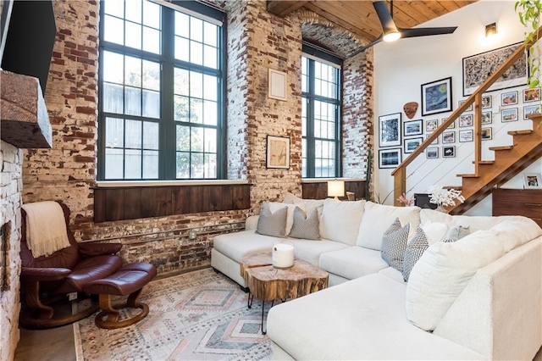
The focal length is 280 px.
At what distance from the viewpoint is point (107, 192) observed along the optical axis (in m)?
3.29

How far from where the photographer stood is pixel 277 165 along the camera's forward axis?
4797 millimetres

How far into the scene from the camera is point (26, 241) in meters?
2.42

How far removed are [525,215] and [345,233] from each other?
267cm

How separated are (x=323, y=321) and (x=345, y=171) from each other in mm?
5296

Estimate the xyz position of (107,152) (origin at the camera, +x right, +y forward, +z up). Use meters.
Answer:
(-2.13, 3.70, 0.37)

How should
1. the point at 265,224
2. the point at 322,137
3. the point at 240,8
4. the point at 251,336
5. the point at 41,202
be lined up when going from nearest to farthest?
1. the point at 251,336
2. the point at 41,202
3. the point at 265,224
4. the point at 240,8
5. the point at 322,137

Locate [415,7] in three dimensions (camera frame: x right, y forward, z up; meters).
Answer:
(2.59, 5.09, 3.10)

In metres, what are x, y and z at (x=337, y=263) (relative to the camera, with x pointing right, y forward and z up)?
(0.64, 2.73, -0.79)

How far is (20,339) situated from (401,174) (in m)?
4.80

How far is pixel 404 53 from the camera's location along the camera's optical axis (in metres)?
5.75

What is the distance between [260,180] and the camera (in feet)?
15.1

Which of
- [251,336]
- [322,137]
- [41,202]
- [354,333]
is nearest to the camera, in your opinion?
[354,333]

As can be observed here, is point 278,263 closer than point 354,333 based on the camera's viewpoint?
No

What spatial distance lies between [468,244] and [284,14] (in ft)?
15.0

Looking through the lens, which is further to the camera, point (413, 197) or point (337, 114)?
point (337, 114)

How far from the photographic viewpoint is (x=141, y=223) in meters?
3.52

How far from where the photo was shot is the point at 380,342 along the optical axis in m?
1.34

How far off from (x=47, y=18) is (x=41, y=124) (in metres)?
1.38

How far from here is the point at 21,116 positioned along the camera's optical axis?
119 cm

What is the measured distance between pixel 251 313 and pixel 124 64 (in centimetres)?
356

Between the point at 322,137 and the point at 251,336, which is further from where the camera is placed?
the point at 322,137

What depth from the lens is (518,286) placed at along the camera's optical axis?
1.55 m
